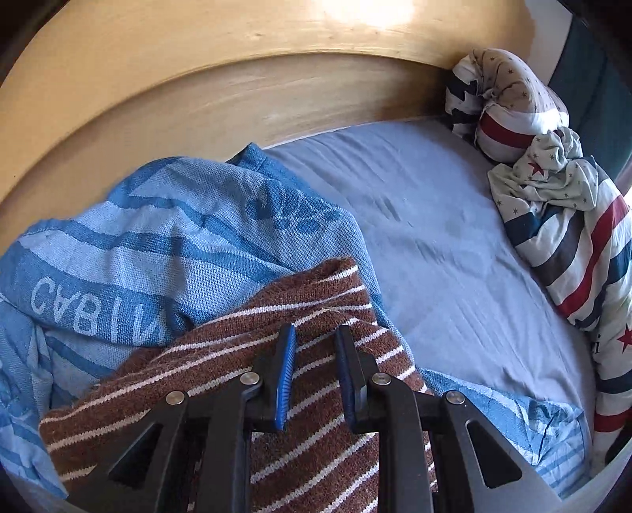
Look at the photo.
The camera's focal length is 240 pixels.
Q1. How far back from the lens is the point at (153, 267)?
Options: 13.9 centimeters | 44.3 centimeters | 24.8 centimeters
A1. 13.9 centimeters

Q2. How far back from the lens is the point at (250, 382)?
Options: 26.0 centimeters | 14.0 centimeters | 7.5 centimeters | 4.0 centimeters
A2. 7.5 centimeters

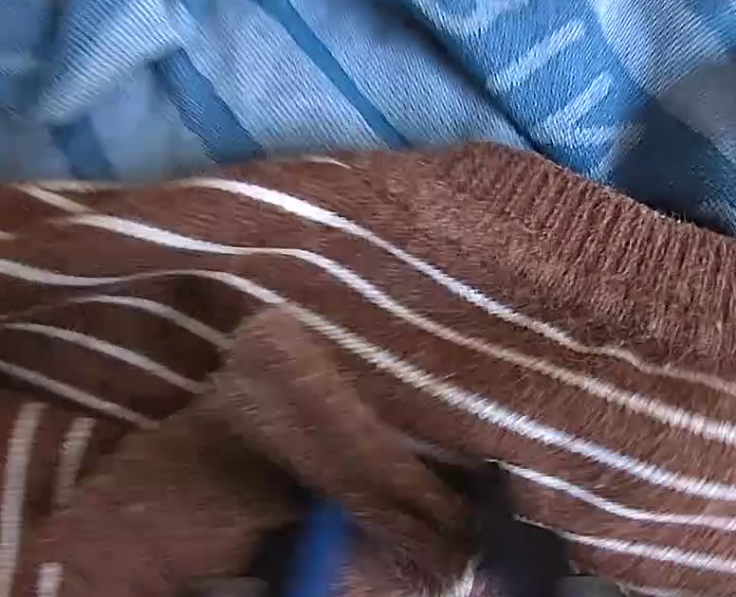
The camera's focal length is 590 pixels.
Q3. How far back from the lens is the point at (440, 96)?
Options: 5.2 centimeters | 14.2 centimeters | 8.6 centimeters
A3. 14.2 centimeters

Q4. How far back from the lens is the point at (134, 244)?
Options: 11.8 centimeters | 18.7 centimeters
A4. 11.8 centimeters

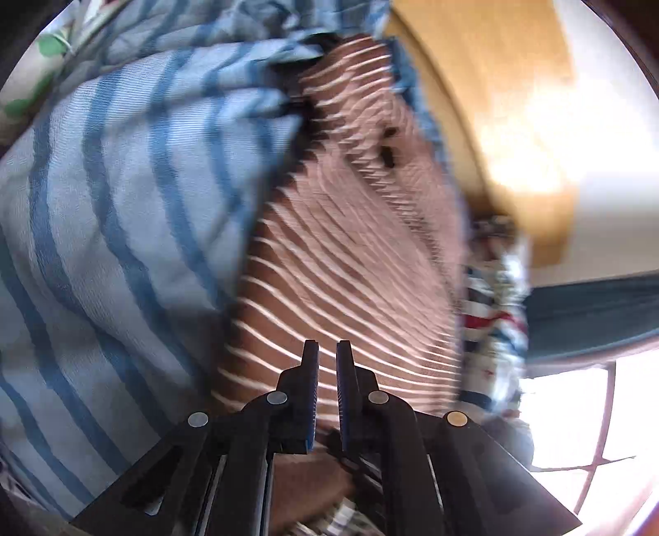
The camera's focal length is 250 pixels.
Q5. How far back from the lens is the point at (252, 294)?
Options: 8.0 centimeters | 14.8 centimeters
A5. 14.8 centimeters

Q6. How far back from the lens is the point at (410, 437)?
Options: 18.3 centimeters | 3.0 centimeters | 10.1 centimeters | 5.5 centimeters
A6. 5.5 centimeters

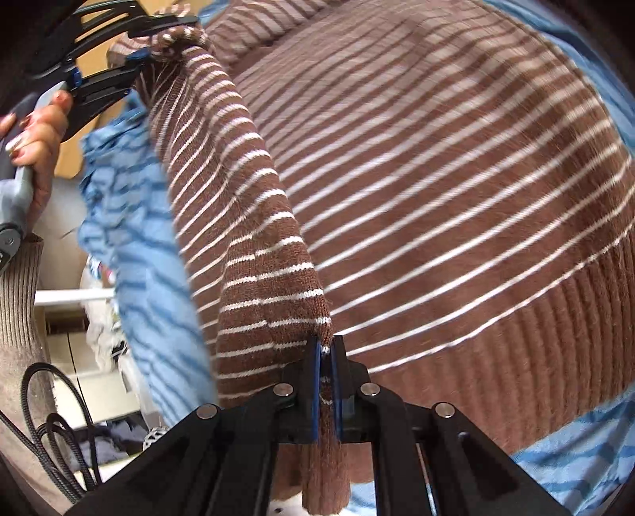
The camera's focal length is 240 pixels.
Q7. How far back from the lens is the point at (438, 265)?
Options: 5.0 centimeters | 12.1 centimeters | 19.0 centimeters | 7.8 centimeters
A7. 12.1 centimeters

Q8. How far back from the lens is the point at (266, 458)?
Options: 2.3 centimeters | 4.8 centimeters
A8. 4.8 centimeters

